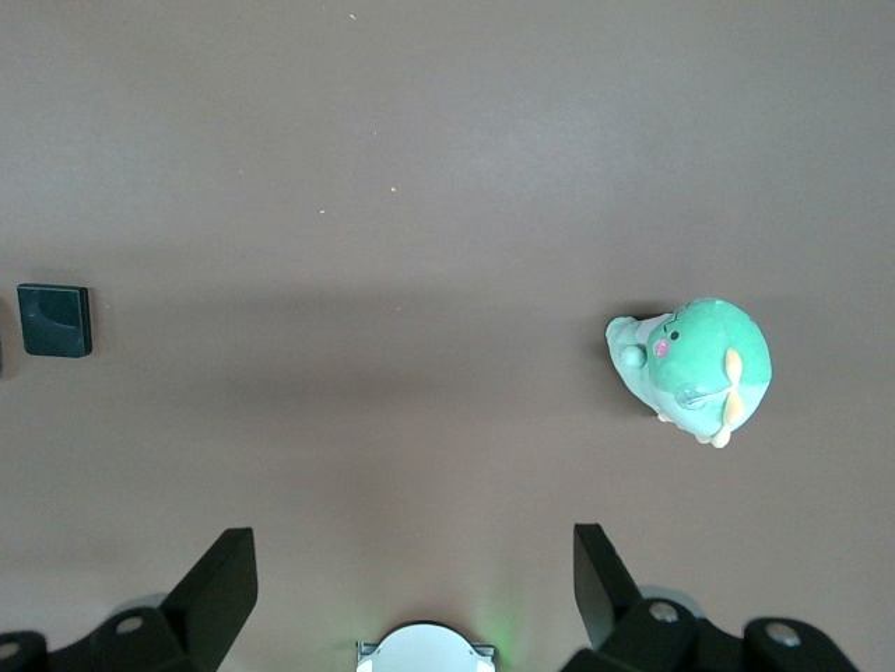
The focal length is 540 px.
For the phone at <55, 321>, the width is 77 mm.
